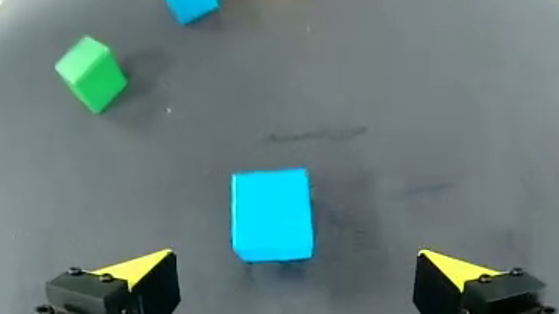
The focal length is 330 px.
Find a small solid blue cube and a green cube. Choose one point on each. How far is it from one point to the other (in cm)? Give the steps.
Small solid blue cube: pixel (272, 205), depth ≈ 12.1 cm
Green cube: pixel (88, 69), depth ≈ 15.3 cm
Offset across the image ≈ 12.8 cm
Depth offset = 15.3 − 12.1 = 3.2 cm
Total distance = √(offset across the image² + depth offset²) = √(12.8² + 3.2²) = 13.2 cm
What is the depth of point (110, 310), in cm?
5.7
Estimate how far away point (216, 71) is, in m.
0.191
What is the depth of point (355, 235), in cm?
14.6
